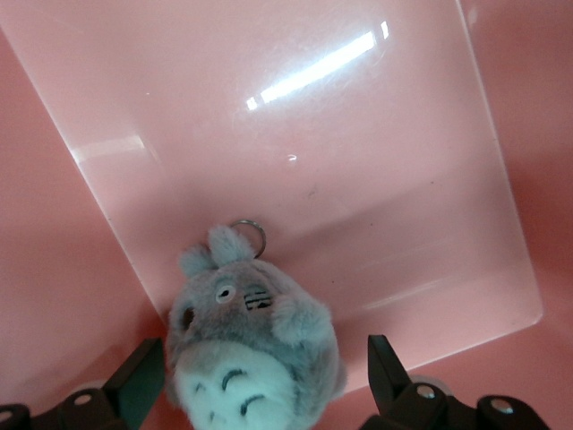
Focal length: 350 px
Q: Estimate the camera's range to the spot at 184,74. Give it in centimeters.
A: 17.9 cm
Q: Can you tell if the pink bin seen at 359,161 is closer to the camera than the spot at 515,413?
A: no
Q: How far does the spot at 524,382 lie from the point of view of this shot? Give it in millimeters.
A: 185 mm
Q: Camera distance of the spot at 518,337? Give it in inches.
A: 8.3 in
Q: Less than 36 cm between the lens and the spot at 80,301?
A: yes
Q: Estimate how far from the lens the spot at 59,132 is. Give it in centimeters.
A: 18.6 cm
